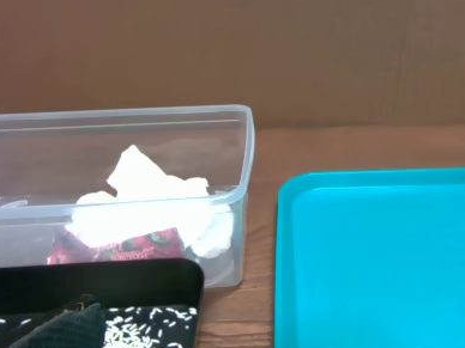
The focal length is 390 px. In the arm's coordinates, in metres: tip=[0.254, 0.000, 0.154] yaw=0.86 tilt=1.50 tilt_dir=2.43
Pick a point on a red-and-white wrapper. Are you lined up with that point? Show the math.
Red-and-white wrapper: pixel (115, 249)
Spot straight below the gripper: below the image
Offset right in the image ≈ -0.129 m
Offset up in the image ≈ 0.154 m
Image right, in the arm's axes = (cos(yaw), sin(yaw)) = (cos(0.86), sin(0.86)) = (0.652, 0.758)
Image up, in the arm's axes = (-sin(yaw), cos(yaw)) = (-0.758, 0.652)
Move = offset right × image right + offset up × image up = -0.129 × (0.652, 0.758) + 0.154 × (-0.758, 0.652) = (-0.201, 0.003) m
Target = tip + move = (0.254, 0.000) + (-0.201, 0.003) = (0.053, 0.003) m
Distance to move = √((-0.201)² + 0.003²) = 0.201 m
Lined up (within 0.02 m)? 0.201 ≥ 0.02, so no
